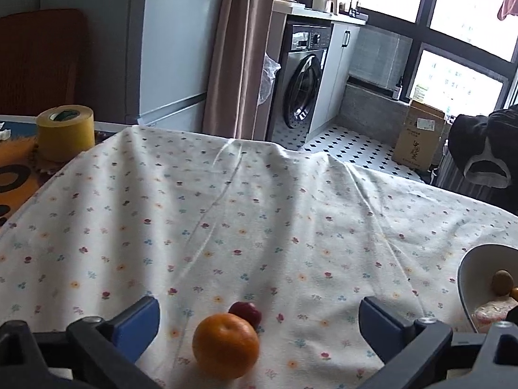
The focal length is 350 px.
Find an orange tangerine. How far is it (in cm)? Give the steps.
Position in the image: (225, 344)
Edges: (191, 346), (259, 346)
Span in pixels = 259 - 191 = 68 px
Real span ≈ 4.3 cm
Distance = focal length * real span / span in pixels = 350 * 4.3 / 68 = 22.1 cm
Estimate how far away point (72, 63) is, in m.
0.791
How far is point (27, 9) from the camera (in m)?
0.852
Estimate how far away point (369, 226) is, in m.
0.386
